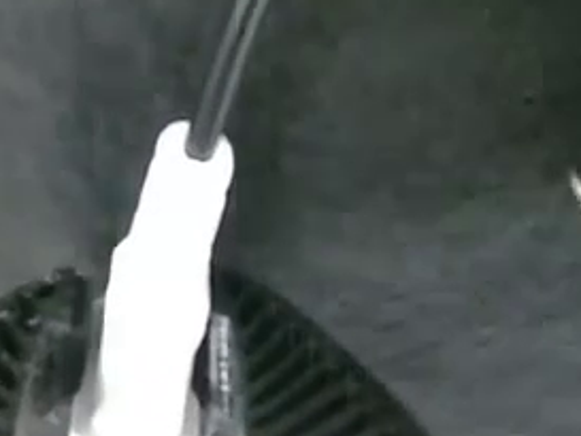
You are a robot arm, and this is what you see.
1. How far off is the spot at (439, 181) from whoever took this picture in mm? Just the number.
135
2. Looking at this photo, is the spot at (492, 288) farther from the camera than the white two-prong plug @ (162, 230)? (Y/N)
Y
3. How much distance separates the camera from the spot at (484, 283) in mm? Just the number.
148
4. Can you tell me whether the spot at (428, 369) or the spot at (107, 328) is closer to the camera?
spot at (107, 328)
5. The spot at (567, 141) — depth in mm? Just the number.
132
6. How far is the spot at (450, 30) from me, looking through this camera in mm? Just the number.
120
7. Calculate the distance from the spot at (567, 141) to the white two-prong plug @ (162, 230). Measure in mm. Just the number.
56
